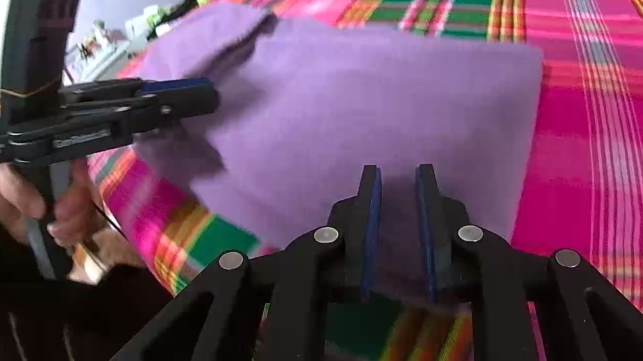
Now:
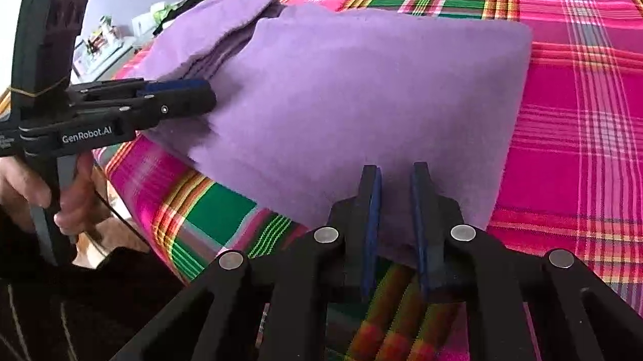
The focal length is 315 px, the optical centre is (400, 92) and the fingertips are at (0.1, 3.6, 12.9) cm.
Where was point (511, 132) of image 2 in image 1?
[523, 165]
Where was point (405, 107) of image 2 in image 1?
[412, 136]
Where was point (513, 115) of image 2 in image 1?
[526, 146]
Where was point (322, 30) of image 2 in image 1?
[322, 49]
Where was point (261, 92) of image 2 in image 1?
[261, 113]
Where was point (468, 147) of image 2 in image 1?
[479, 185]
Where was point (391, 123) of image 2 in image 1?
[398, 153]
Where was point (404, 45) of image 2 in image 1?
[407, 69]
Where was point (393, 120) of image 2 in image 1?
[401, 150]
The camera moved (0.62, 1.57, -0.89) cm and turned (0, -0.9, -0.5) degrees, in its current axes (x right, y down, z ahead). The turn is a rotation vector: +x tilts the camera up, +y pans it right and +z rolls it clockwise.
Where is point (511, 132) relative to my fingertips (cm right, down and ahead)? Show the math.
In image 1: (523, 165)
Lens distortion: too large to triangulate
Estimated depth: about 14.4 cm
Right of the camera: about 5.4 cm
Down from the camera: about 1.9 cm
Offset = (right, down, depth) - fingertips = (5.4, 1.9, 14.4) - (0.1, 3.6, 12.9) = (5.3, -1.7, 1.5) cm
Between the fingers? no
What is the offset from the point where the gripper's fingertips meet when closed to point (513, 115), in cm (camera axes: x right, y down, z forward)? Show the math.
In image 1: (526, 146)
Lens distortion: too large to triangulate
Estimated depth: about 15.0 cm
Right of the camera: about 5.7 cm
Down from the camera: about 1.1 cm
Offset = (right, down, depth) - fingertips = (5.7, 1.1, 15.0) - (0.1, 3.6, 12.9) = (5.6, -2.5, 2.1) cm
Between the fingers? no
